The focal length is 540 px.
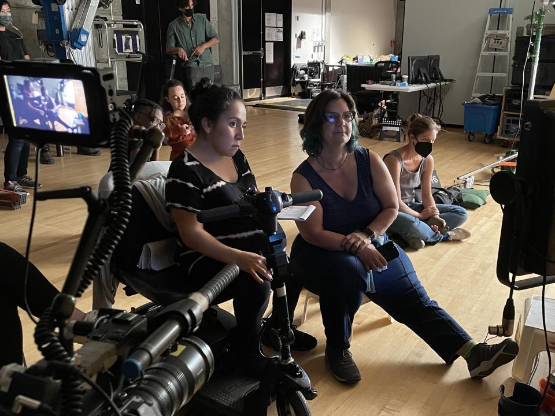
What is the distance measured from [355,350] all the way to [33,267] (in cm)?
131

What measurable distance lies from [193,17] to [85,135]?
6.87 metres

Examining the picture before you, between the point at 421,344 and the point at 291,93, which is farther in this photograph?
the point at 291,93

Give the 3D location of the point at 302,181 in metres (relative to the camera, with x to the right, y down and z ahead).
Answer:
(0.10, -0.11, 2.24)

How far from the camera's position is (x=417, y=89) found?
7117mm

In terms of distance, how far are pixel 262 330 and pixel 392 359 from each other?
0.59 metres

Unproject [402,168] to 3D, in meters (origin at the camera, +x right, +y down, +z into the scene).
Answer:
(0.81, -0.26, 3.51)

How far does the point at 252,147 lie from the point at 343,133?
441 centimetres

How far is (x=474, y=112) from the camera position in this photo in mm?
7071

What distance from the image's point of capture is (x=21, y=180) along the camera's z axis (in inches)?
192

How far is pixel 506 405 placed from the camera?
1.74 m

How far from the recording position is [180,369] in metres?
0.96

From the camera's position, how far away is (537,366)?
199cm

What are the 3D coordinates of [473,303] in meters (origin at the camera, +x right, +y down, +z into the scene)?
(1.00, 0.48, 2.72)

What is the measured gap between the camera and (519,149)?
121 centimetres

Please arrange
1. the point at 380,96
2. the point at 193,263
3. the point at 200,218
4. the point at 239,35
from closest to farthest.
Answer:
the point at 200,218 < the point at 193,263 < the point at 380,96 < the point at 239,35

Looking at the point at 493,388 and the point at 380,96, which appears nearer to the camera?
the point at 493,388

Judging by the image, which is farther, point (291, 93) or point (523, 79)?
point (291, 93)

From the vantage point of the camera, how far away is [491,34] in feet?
24.1

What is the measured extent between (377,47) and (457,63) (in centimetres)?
648

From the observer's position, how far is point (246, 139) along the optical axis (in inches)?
280

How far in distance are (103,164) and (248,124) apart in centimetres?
295

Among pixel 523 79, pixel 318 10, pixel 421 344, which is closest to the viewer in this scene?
pixel 421 344
